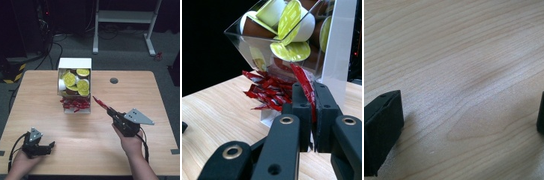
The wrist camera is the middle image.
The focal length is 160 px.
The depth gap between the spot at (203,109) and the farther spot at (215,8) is 21.1 inches.
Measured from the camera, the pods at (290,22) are 8.0 inches away.
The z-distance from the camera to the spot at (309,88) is 3.9 inches.
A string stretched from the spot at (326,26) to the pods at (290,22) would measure 2.2 inches.
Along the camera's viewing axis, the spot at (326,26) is 8.6 inches out.
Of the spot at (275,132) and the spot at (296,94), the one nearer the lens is the spot at (275,132).
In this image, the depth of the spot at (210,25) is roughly 39.0 inches.
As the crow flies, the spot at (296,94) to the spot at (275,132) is 1.4 inches.
